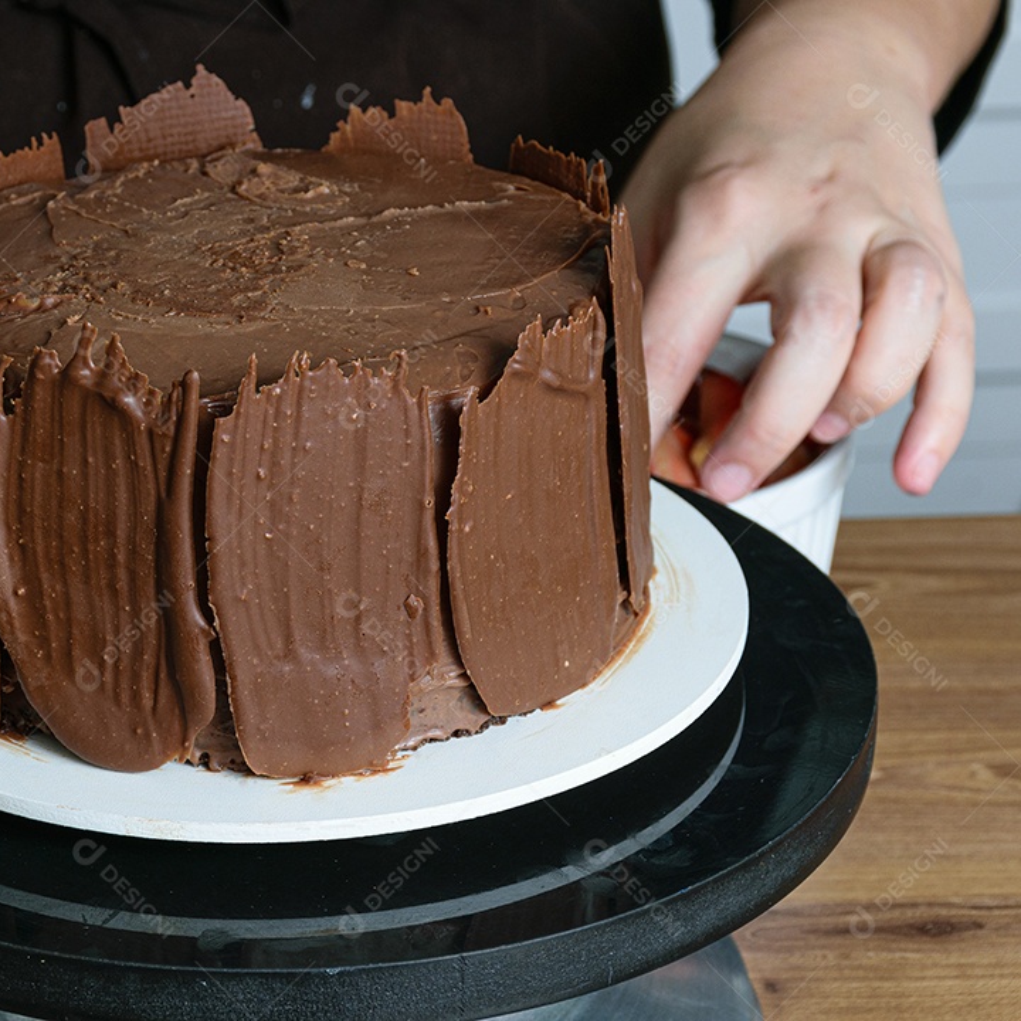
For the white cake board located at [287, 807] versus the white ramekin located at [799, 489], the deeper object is the white ramekin.
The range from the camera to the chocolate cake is 53.2 centimetres.
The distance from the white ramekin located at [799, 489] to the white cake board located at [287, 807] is 29.0 centimetres.
